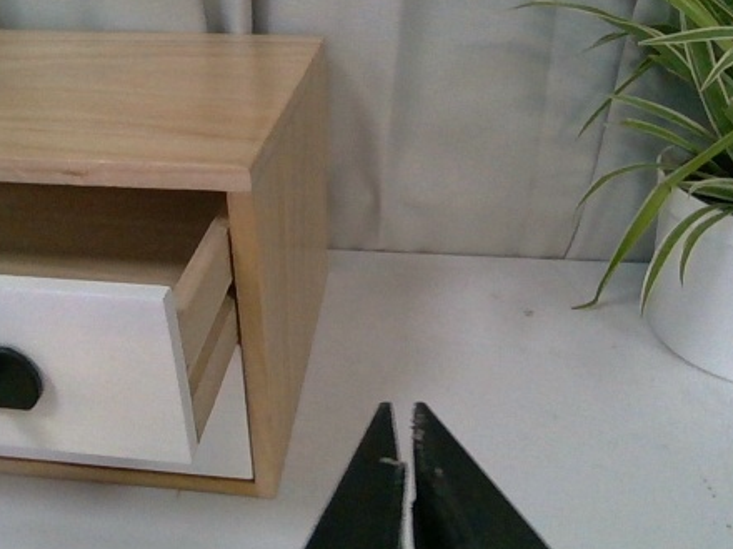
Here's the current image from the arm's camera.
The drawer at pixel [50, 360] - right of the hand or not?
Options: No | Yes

No

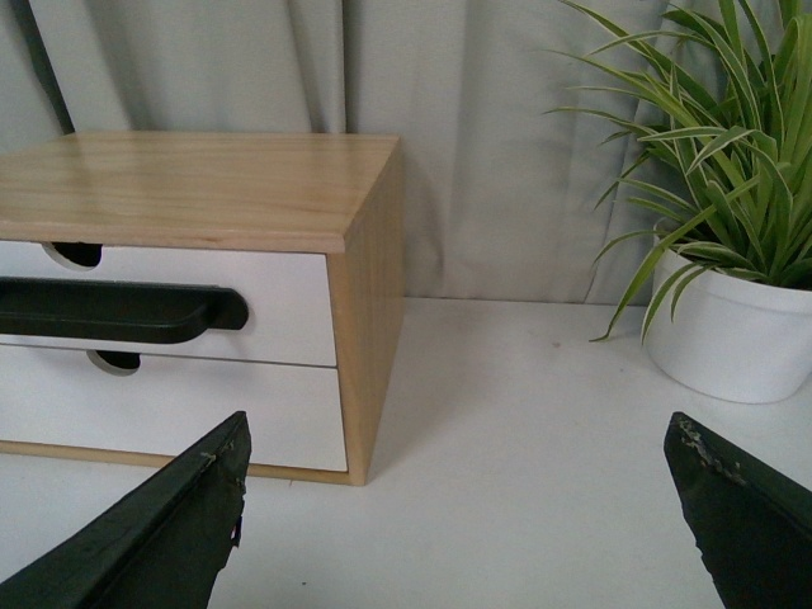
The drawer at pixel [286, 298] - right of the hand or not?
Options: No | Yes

No

